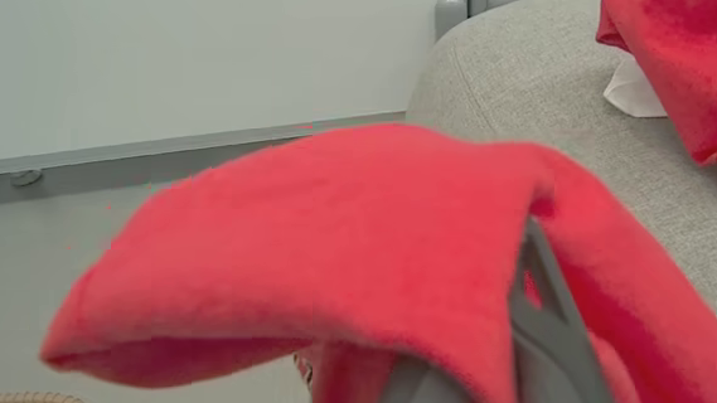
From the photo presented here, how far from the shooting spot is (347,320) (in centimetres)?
7.7

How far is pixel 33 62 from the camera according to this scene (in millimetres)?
744

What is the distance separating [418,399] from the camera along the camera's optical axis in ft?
0.224

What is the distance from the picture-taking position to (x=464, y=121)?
392 millimetres

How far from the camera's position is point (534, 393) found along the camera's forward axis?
68 mm

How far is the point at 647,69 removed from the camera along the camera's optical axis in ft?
0.907

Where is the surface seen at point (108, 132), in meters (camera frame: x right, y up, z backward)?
(-0.297, 0.084, -0.811)

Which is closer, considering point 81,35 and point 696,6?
point 696,6

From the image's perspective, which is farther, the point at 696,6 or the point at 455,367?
the point at 696,6

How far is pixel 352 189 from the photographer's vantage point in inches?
3.87

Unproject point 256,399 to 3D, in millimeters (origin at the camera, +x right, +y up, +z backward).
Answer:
(-93, -188, -621)

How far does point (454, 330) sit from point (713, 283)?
212 mm

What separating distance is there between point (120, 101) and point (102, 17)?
106 millimetres

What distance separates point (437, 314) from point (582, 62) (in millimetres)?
338

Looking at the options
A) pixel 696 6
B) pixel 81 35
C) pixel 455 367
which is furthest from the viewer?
pixel 81 35

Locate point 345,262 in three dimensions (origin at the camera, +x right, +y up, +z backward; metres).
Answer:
(-0.001, -0.008, -0.085)

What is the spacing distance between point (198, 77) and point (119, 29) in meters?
0.096

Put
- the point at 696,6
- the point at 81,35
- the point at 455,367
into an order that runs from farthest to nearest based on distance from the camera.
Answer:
the point at 81,35 → the point at 696,6 → the point at 455,367

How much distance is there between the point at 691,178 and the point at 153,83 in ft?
2.122

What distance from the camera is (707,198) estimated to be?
26.5cm

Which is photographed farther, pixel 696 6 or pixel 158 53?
pixel 158 53

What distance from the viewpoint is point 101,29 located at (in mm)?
725

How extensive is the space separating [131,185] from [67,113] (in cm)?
13.6
